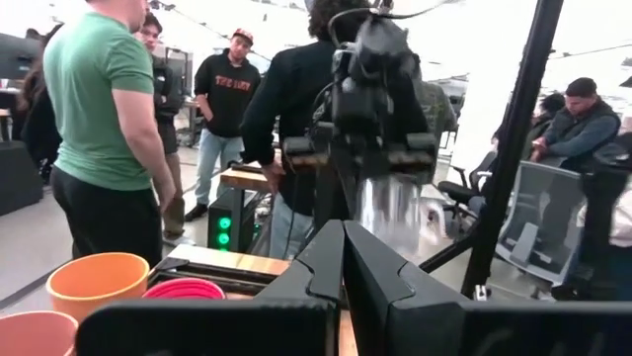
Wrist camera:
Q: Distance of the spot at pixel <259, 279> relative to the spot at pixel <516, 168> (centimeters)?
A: I get 63.9 centimeters.
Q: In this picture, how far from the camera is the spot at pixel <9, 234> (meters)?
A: Looks like 2.332 meters.
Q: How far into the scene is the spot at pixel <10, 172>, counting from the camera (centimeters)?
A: 258.7 centimeters, roughly.
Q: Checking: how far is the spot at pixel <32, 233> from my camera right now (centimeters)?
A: Depth: 237.3 centimeters.
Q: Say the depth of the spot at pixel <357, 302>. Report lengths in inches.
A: 3.2 inches or so.
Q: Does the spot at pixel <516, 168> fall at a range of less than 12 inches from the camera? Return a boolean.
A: false
